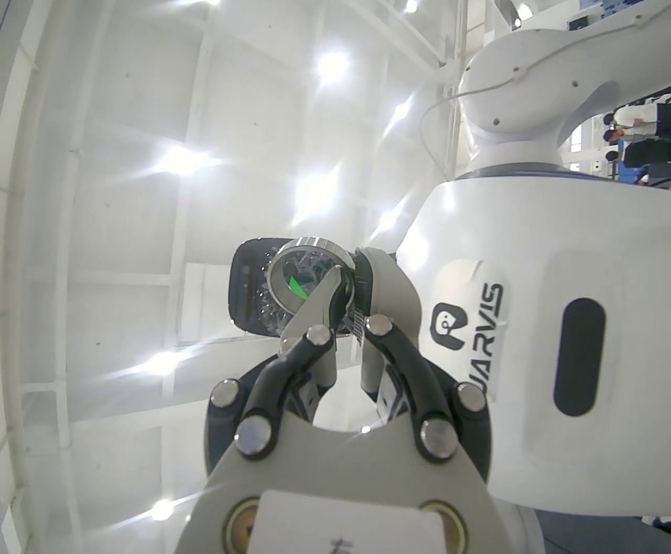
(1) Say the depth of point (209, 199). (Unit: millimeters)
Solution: The z-distance from the camera to point (209, 199) is 2480 millimeters.
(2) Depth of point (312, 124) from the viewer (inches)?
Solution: Point (312, 124) has a depth from the camera of 114.7 inches.
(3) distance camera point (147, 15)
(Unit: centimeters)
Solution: Point (147, 15) lies at roughly 203.1 centimeters from the camera.
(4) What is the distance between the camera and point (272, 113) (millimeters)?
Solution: Point (272, 113) lies at roughly 2664 millimeters from the camera.
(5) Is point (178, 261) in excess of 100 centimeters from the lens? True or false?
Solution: True
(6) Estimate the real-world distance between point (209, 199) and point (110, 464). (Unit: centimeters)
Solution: Point (110, 464) lies at a distance from point (209, 199) of about 273.6 centimeters.
